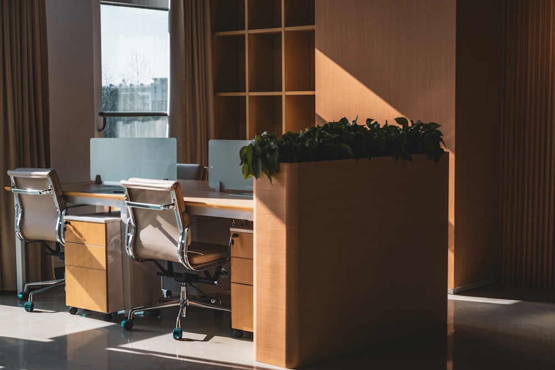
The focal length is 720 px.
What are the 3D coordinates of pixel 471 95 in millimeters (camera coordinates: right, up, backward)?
(1425, 660, -5320)

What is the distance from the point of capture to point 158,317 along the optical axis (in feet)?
15.8

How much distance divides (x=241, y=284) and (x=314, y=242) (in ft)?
2.19

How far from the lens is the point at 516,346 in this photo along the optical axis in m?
4.07

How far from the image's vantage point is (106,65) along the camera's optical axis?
6.73 meters

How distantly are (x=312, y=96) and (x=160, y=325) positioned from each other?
3287 millimetres

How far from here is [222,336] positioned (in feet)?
14.2

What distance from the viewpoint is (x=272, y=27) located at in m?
7.48

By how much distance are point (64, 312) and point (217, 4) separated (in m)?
3.77

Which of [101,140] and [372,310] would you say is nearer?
[372,310]

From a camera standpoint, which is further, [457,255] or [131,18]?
[131,18]

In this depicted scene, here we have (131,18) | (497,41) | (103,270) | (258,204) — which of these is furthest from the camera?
(131,18)

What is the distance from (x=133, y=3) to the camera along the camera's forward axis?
22.6 feet

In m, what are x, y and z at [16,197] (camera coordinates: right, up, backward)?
(-1.84, -0.09, -5.10)

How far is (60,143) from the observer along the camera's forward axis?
6.28m

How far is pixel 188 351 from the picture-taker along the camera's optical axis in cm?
402

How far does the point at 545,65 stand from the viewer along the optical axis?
543cm

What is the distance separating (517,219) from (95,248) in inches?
126

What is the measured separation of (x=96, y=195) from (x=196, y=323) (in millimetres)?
1088

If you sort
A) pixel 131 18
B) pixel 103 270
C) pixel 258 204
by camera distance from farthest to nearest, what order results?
pixel 131 18 → pixel 103 270 → pixel 258 204

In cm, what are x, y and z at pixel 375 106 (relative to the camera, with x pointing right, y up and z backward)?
(77, 62, -566)

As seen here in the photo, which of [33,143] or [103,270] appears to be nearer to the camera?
[103,270]

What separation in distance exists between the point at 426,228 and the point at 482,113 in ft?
4.80
